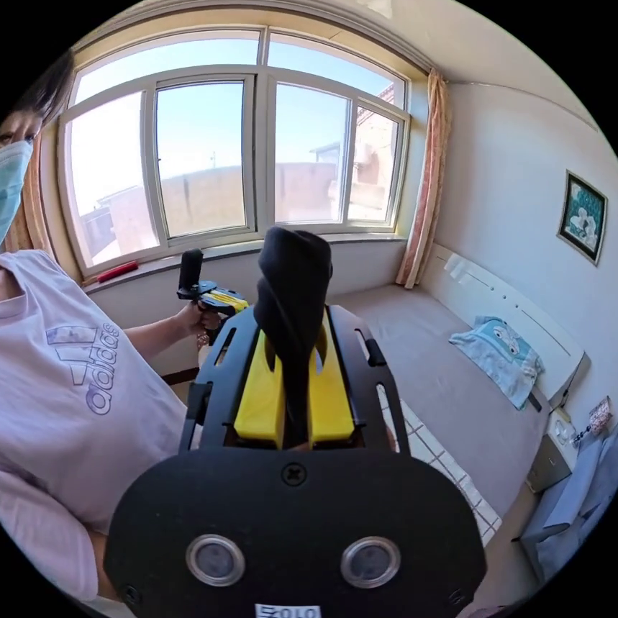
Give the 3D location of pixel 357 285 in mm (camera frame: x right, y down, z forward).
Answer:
(491, -232, 1982)

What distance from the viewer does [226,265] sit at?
1291mm

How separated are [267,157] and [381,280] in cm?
159.6

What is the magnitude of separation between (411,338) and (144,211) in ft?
7.23

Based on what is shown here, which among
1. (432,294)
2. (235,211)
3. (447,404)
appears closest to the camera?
(447,404)

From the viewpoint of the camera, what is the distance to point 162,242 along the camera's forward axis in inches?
45.69

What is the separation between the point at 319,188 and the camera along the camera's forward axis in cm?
157.8

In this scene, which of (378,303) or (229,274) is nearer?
(229,274)

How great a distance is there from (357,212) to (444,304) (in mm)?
1355

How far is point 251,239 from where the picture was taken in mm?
1492

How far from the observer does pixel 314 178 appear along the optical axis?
1510 mm

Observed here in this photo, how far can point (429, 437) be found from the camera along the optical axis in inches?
32.44

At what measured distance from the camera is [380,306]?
180.8 cm

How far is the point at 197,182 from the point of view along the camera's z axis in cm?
113.1

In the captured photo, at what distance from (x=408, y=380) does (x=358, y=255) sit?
115.1cm

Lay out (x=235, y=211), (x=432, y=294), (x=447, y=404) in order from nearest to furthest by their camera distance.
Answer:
(x=447, y=404) < (x=235, y=211) < (x=432, y=294)

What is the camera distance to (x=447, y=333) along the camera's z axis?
156.1cm

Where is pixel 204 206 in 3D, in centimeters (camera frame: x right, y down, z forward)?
(-74.9, -76.3, 124.7)

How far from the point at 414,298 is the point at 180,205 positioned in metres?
2.28

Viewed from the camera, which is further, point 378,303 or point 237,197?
point 378,303

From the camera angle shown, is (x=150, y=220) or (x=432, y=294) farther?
(x=432, y=294)

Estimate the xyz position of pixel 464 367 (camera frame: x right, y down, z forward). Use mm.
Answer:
(1204, 425, 1245)

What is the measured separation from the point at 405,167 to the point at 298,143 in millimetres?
1223
